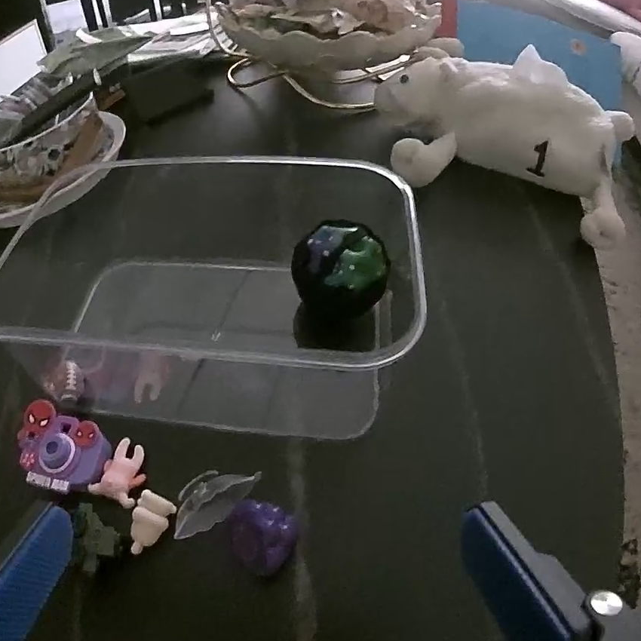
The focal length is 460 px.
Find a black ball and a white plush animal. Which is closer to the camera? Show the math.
Black ball: pixel (340, 263), depth ~ 26.9 cm
White plush animal: pixel (516, 121), depth ~ 35.6 cm
Depths: 26.9 < 35.6
Closer to the camera: black ball
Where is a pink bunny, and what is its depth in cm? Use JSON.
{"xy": [122, 478], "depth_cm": 25.1}
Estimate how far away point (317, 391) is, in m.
0.228
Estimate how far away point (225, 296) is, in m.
0.336
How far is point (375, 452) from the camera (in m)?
0.265
